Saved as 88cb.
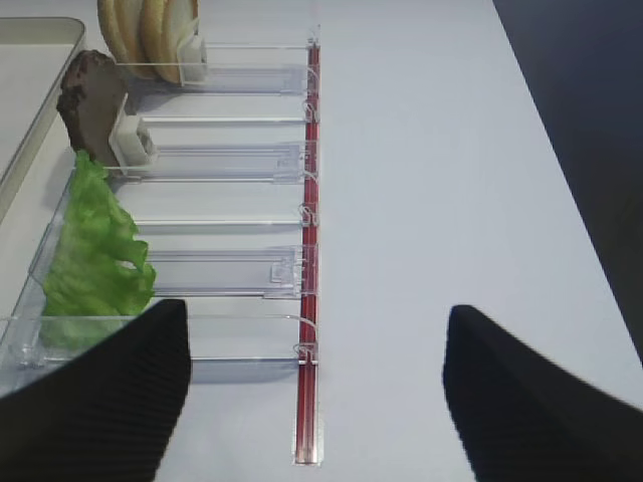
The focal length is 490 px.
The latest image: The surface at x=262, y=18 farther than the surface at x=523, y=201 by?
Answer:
16 cm
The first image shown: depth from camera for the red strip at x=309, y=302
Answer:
32 cm
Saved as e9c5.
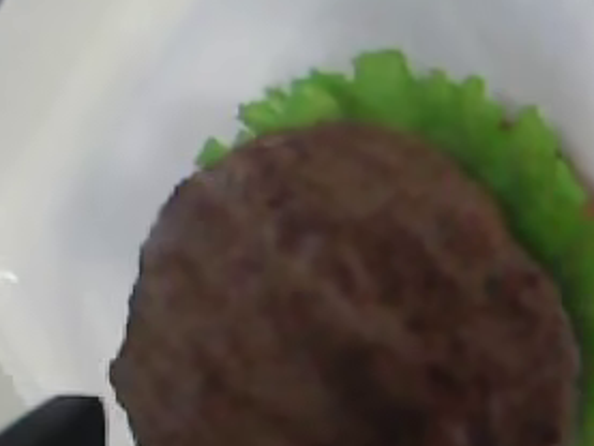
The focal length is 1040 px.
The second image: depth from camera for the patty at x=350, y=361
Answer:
18 cm
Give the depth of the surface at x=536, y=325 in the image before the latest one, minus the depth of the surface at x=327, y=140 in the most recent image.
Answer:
13 cm
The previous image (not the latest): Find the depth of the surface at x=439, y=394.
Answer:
29 cm
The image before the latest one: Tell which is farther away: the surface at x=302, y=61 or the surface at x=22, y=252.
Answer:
The surface at x=302, y=61
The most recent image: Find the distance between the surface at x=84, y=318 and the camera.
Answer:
28 cm
